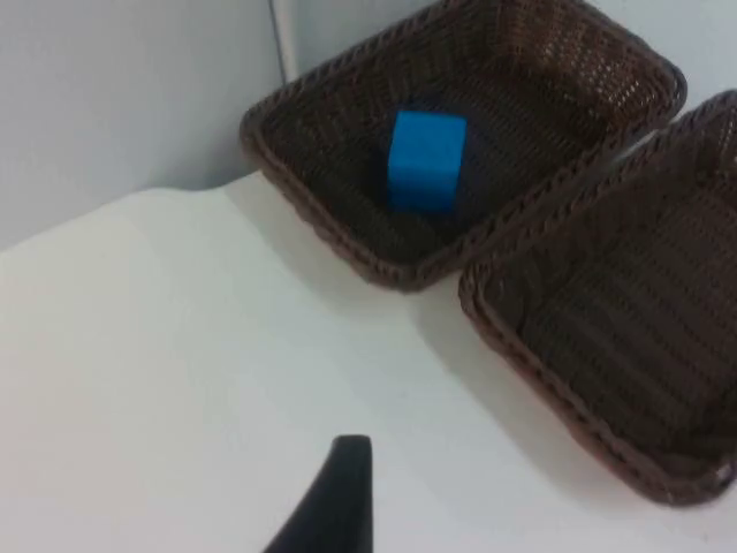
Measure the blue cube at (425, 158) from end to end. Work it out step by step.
Physical span ≈ 7.0 cm
Endpoints: (417, 211), (432, 113)
Span in pixels = √((432 − 417)² + (211 − 113)²) = 99 px
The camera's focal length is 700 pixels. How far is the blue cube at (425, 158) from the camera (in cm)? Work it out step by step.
Distance = focal length × physical span / span in pixels = 700 × 7.0 / 99 = 49.5 cm
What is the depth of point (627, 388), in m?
0.455
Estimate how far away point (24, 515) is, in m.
0.440
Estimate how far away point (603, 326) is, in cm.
47.9
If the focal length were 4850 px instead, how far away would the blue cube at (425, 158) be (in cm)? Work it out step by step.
Distance = focal length × physical span / span in pixels = 4850 × 7.0 / 99 = 342.9 cm
